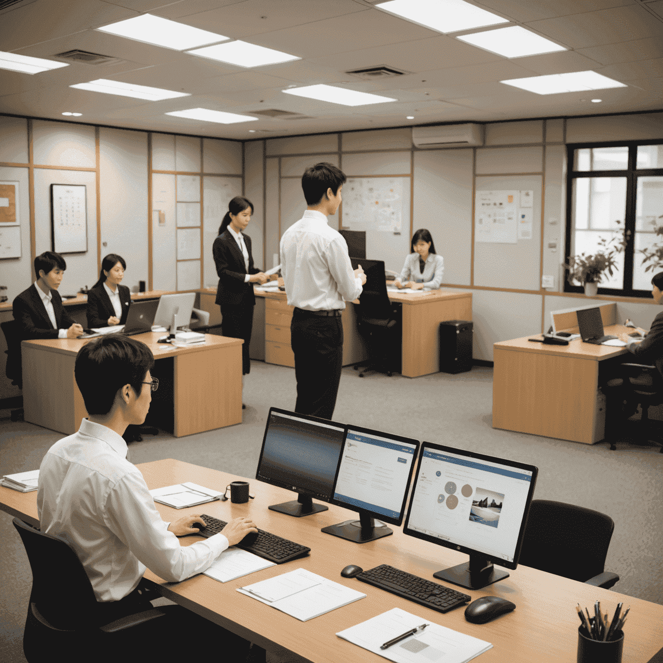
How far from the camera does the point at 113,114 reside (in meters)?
7.96

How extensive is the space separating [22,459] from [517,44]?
4530 millimetres

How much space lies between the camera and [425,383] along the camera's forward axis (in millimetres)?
8008

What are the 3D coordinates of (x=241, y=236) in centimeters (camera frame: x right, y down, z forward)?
(-83, -88, 676)

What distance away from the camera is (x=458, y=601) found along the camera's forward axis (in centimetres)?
197

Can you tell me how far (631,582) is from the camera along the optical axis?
356 cm

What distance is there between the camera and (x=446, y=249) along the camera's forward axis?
9.14 m

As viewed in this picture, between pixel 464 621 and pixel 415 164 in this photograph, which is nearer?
pixel 464 621

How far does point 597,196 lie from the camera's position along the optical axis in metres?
8.15

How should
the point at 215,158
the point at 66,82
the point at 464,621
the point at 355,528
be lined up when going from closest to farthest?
1. the point at 464,621
2. the point at 355,528
3. the point at 66,82
4. the point at 215,158

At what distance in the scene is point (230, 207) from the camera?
6484mm

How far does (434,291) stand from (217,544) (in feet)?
22.3

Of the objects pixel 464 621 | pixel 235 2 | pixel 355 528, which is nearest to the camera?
pixel 464 621

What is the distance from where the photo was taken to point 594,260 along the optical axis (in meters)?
7.82

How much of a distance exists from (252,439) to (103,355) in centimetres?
400

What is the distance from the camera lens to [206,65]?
5309mm

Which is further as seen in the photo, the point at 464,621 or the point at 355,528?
the point at 355,528

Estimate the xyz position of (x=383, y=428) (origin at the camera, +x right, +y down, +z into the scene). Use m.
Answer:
(0.44, 0.83, 6.20)

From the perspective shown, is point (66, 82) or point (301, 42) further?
point (66, 82)

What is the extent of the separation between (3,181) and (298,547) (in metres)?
7.04

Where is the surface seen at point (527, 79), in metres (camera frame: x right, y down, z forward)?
(1.60, -2.06, 5.94)

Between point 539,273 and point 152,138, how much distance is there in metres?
5.21

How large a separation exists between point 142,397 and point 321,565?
741 mm
